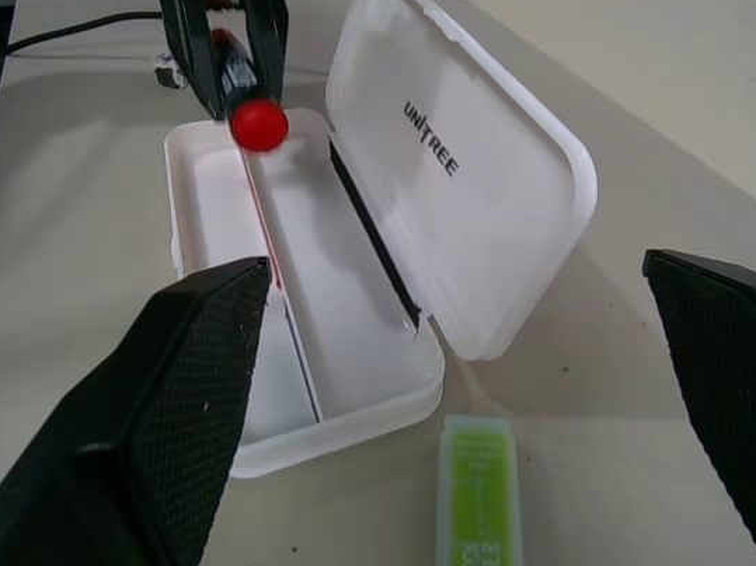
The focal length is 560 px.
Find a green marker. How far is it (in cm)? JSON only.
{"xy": [477, 506], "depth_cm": 16.9}
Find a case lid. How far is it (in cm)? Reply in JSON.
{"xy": [477, 187], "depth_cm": 19.3}
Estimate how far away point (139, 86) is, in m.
0.361
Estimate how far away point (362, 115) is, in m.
0.270
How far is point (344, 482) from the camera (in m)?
0.184
